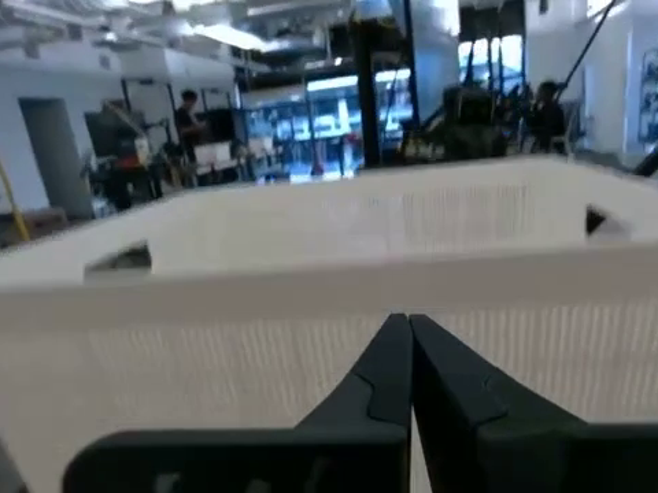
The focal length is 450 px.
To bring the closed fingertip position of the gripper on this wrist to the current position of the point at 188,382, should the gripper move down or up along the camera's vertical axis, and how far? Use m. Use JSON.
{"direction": "down", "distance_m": 0.041}

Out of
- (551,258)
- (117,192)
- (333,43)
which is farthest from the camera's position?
(333,43)

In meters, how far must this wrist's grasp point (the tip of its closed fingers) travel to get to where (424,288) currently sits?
0.063

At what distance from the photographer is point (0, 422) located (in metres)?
0.235

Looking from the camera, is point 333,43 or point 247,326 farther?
point 333,43

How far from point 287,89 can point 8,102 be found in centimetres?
277.0

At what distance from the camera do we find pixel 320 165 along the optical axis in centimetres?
516.8

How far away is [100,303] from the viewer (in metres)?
0.196

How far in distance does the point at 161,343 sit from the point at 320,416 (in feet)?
0.512

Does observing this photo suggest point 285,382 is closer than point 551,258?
No

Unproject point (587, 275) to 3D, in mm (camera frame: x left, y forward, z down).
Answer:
(-96, 157, 11)

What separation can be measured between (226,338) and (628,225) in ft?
0.759

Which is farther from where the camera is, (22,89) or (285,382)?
(22,89)

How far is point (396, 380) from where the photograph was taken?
0.231 ft

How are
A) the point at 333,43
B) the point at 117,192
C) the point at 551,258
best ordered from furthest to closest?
the point at 333,43
the point at 117,192
the point at 551,258

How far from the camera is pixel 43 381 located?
0.218 m

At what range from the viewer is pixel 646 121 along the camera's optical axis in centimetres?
428.2

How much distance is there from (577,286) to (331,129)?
5.103 meters

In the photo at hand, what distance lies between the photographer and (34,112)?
4.715m

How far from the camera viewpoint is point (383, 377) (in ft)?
0.235

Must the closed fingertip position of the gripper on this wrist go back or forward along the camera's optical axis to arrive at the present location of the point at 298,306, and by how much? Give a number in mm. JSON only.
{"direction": "forward", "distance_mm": 72}

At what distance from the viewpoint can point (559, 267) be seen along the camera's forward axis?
0.157 metres

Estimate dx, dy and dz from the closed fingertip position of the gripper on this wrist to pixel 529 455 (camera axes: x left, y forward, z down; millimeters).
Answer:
(-1, -66, 0)

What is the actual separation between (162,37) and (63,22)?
37.82 inches

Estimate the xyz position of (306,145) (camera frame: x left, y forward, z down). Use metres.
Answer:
(0.247, 5.168, -1.158)

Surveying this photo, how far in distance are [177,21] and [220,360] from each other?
5.935 metres

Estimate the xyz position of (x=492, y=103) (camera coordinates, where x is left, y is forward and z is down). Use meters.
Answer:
(-0.228, 0.603, -0.199)
